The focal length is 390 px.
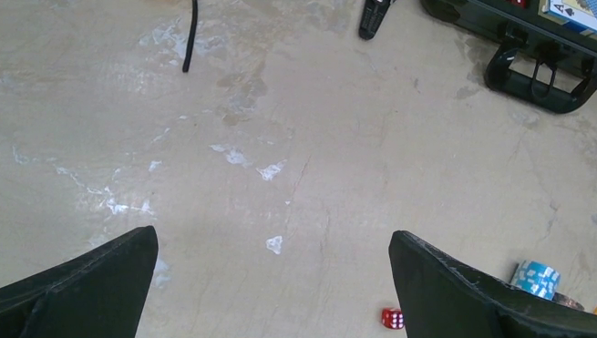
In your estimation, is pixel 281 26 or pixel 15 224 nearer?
pixel 15 224

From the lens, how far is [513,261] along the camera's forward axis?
45.2cm

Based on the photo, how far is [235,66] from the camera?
38.5 cm

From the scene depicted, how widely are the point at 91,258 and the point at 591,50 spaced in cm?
53.9

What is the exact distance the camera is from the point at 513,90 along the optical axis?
0.457 m

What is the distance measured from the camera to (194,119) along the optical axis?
0.369 meters

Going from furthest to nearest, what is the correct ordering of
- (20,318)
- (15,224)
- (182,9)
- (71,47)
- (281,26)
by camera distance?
1. (281,26)
2. (182,9)
3. (71,47)
4. (15,224)
5. (20,318)

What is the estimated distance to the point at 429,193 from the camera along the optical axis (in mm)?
431

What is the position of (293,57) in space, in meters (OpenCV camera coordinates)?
(-0.006, -0.114, 0.403)

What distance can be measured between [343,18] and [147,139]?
0.239 m

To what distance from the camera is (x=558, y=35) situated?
1.425ft

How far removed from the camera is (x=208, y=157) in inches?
14.53

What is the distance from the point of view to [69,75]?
343mm

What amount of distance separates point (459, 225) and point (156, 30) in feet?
1.227

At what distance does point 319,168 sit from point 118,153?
189 millimetres

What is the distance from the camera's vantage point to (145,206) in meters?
0.349

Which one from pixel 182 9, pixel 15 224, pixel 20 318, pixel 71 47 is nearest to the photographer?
pixel 20 318

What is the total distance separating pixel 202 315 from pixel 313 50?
0.282 m

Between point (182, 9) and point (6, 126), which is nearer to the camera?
point (6, 126)

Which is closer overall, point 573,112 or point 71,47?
point 71,47

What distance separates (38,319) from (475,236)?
444mm

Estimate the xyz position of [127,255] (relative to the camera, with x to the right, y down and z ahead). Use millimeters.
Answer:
(-53, 27, 119)

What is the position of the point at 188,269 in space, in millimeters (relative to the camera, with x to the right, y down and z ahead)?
(-100, 91, 355)
